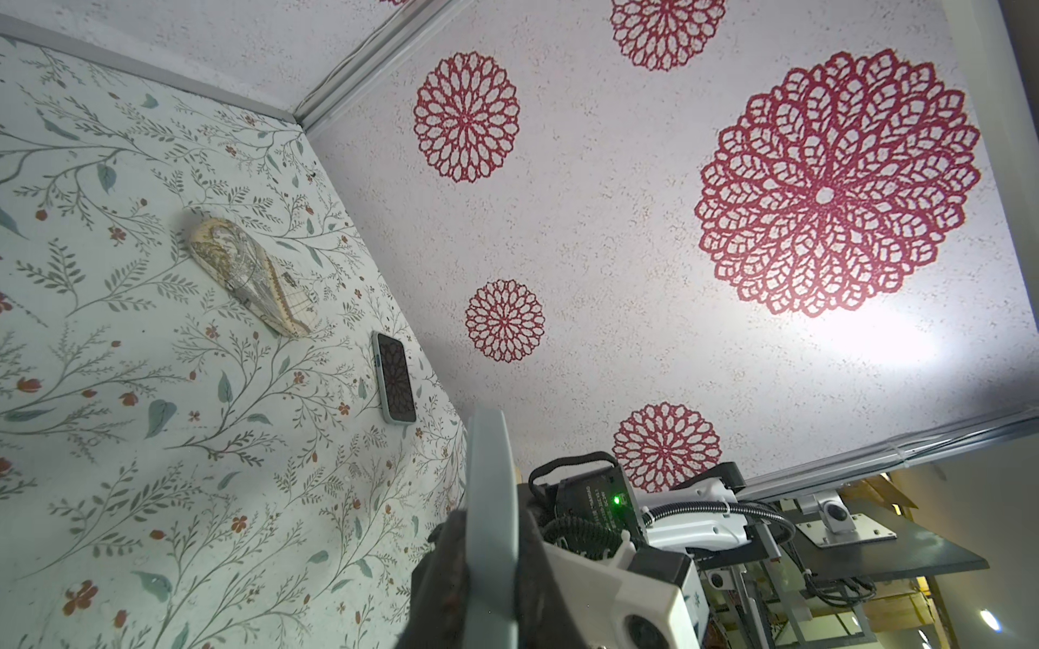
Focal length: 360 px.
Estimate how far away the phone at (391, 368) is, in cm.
57.0
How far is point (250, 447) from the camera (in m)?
0.363
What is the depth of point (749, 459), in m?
0.733
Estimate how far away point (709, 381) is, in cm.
70.9
